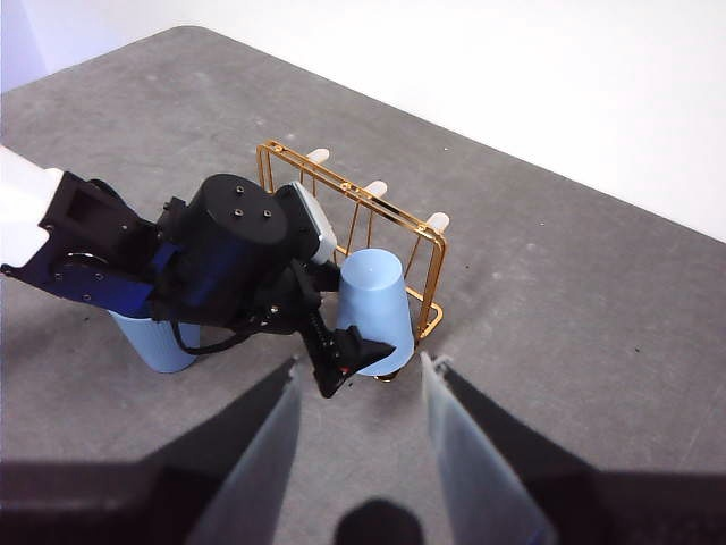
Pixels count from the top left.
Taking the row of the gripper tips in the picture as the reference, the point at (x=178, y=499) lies below it.
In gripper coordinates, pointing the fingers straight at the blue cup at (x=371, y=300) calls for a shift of 0.1 cm to the left and 10.5 cm down.
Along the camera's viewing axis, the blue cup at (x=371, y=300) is 42.5 cm out.
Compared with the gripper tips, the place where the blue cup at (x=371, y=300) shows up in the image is higher.
